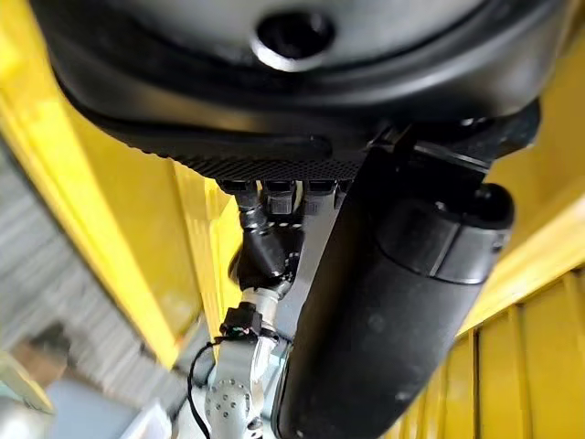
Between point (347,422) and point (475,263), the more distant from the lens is point (347,422).
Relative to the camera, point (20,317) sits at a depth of 80.1 cm.
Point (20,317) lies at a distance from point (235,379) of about 88.5 cm.
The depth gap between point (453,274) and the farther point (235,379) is 27.1 cm.
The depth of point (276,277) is 35.6 cm.
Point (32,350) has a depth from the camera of 81.6 cm.
